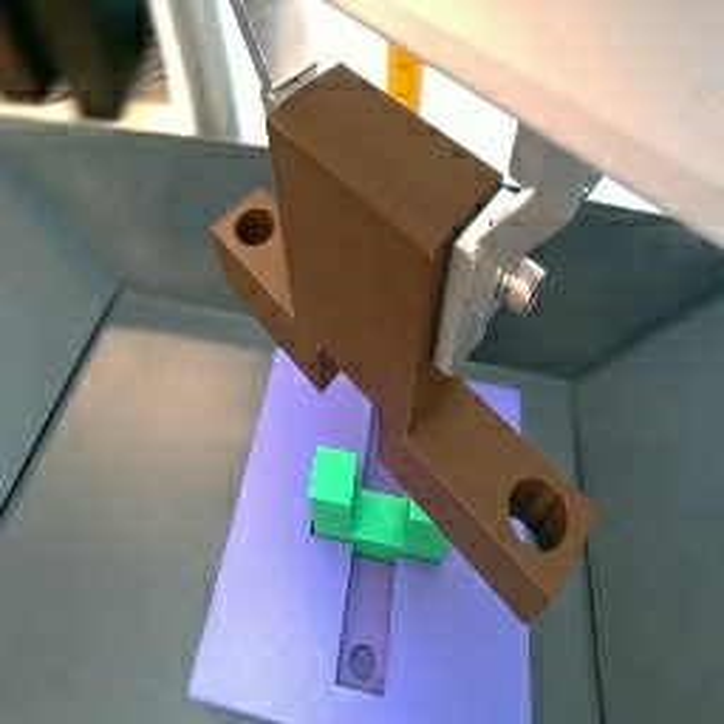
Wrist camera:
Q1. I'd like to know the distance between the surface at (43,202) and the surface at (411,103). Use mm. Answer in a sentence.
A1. The estimated distance from the surface at (411,103) to the surface at (43,202) is 395 mm.

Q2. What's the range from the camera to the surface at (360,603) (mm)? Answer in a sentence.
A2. The distance between the lens and the surface at (360,603) is 341 mm.

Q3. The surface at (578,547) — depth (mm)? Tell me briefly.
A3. The surface at (578,547) sits 143 mm from the camera.

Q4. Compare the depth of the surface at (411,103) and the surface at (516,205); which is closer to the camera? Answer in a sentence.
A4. Of the surface at (411,103) and the surface at (516,205), nearest the camera position is the surface at (516,205).

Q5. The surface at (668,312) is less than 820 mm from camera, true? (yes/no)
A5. Yes.

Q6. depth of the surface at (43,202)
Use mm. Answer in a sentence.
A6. The camera sees the surface at (43,202) at a depth of 469 mm.

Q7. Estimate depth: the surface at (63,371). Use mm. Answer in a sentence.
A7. The camera sees the surface at (63,371) at a depth of 468 mm.

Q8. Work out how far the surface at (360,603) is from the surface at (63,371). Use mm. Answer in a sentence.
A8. The Euclidean distance from the surface at (360,603) to the surface at (63,371) measures 365 mm.

